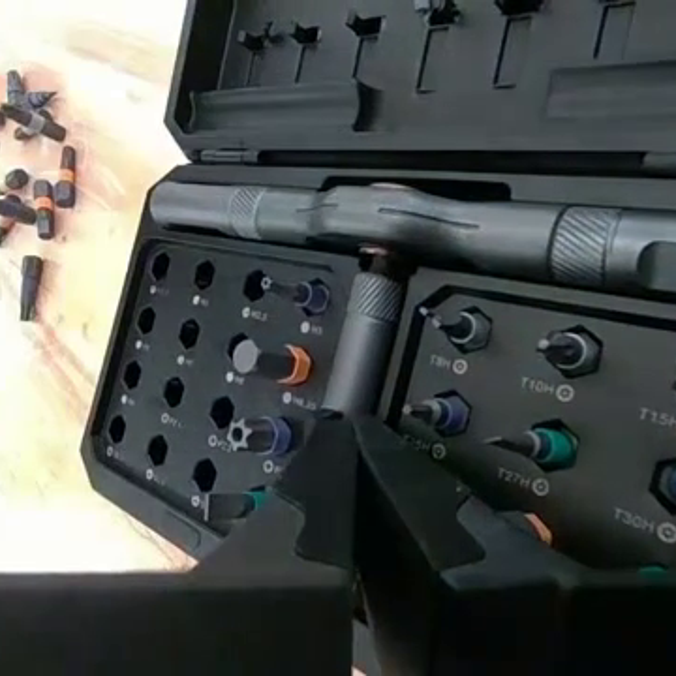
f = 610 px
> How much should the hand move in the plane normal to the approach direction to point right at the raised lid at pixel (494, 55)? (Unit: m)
right: 0.027 meters / up: 0.066 meters
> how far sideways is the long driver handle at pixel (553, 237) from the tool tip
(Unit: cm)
right: 3.0 centimeters
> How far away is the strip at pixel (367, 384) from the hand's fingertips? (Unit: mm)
13 millimeters
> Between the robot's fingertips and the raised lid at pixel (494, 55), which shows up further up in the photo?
the raised lid at pixel (494, 55)
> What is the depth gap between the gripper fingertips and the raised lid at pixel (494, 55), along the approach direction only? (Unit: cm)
3.6 centimeters
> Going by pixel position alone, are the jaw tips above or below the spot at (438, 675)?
above
